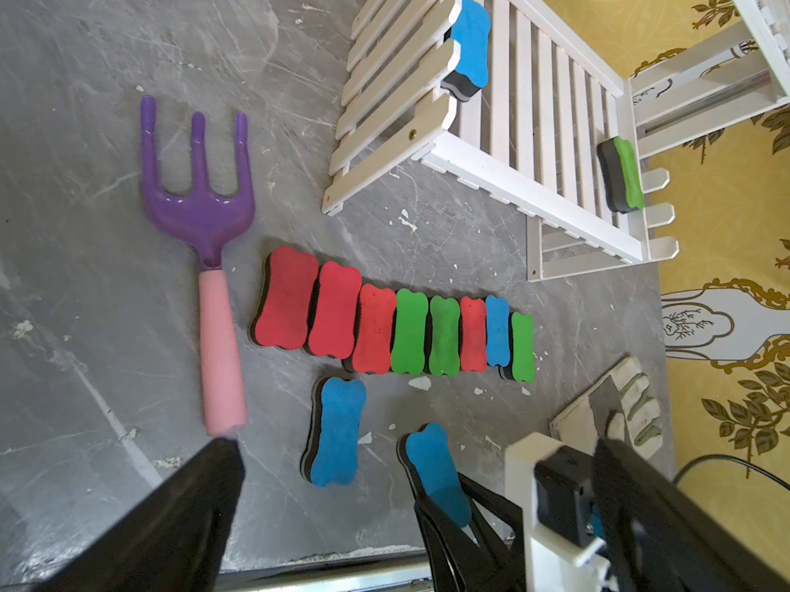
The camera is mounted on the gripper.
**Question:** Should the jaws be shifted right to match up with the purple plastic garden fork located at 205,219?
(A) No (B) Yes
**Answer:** (A) No

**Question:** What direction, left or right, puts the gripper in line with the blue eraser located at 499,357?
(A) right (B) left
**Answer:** (A) right

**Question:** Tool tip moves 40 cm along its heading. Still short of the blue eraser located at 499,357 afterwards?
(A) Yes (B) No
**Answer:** (B) No

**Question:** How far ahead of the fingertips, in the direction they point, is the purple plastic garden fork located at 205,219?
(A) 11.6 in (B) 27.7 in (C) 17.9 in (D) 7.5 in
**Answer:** (D) 7.5 in

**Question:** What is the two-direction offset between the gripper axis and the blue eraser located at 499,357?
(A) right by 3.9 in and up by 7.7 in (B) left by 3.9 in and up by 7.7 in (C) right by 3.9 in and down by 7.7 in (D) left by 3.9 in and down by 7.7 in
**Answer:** (C) right by 3.9 in and down by 7.7 in

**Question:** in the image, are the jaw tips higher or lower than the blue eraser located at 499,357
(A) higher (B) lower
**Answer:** (B) lower

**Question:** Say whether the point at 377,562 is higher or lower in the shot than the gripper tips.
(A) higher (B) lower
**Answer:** (B) lower

